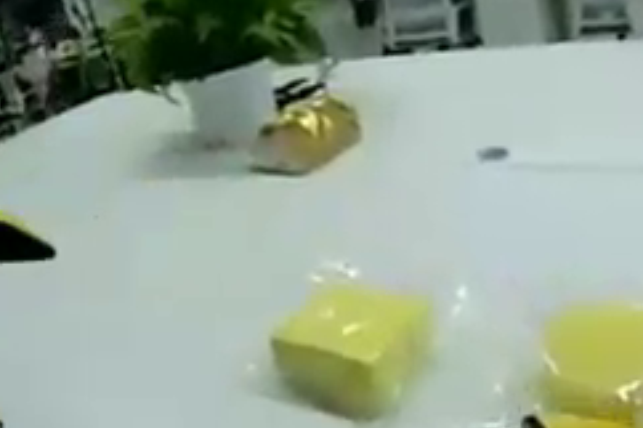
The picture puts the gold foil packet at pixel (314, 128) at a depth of 74 centimeters.
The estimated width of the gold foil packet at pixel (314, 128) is 9 centimeters.
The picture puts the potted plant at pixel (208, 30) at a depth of 80 centimeters.
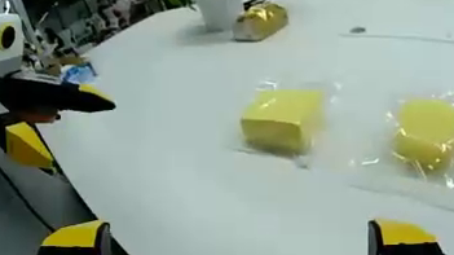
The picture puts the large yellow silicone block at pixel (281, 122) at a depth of 30 centimeters.
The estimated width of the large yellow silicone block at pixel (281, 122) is 10 centimeters.
